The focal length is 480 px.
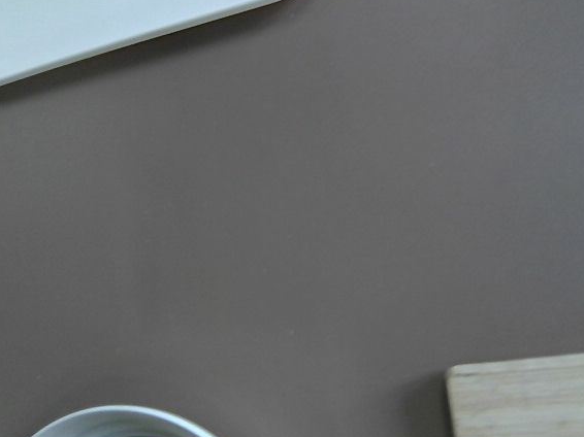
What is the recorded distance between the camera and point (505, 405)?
20.8 cm

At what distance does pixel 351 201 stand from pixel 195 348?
0.398 feet

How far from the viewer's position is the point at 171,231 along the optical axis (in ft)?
0.934

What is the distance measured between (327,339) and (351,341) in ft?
0.041

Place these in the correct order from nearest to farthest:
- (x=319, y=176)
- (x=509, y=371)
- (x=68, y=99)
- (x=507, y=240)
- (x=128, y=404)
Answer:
1. (x=509, y=371)
2. (x=507, y=240)
3. (x=319, y=176)
4. (x=128, y=404)
5. (x=68, y=99)

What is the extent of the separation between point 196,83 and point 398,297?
6.76 inches

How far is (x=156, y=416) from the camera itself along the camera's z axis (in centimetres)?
25.3

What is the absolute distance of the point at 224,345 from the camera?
0.876ft

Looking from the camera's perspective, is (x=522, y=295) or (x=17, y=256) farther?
(x=17, y=256)

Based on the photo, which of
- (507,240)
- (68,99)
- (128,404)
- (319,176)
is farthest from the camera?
(68,99)

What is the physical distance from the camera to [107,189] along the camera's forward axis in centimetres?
30.2

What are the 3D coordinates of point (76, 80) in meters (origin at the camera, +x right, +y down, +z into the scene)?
(-0.143, -0.091, 0.318)

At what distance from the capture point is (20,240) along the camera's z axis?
1.050 ft

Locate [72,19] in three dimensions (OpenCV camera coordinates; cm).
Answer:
(-14.7, -13.4, 32.1)

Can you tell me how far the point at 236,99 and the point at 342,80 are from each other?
0.063 metres

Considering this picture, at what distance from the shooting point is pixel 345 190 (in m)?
0.255

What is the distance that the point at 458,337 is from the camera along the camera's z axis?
0.232 meters

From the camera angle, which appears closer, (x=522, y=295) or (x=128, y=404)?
(x=522, y=295)

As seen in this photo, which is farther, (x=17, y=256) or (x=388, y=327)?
(x=17, y=256)

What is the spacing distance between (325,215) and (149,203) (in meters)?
0.111

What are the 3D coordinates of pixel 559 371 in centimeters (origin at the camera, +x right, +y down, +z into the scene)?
(11.5, 6.6, 20.3)

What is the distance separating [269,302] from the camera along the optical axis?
0.262 meters

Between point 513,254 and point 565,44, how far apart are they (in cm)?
10.5
